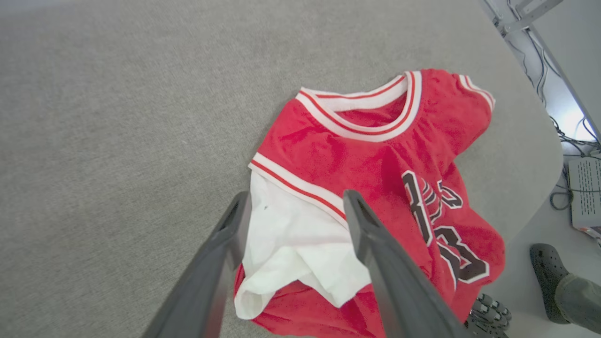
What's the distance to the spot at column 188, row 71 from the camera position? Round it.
Close to 9 inches.
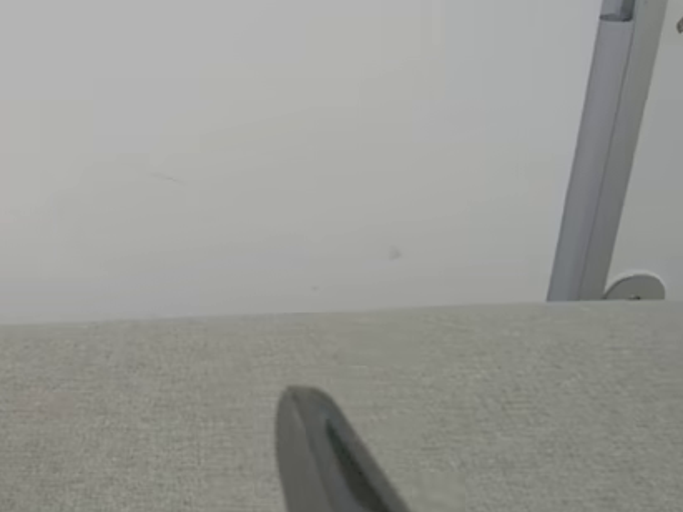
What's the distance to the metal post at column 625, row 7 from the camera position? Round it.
Close to 24 inches.
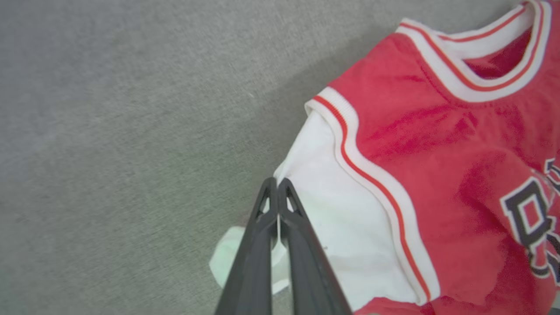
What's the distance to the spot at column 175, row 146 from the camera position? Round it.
Close to 6 inches.
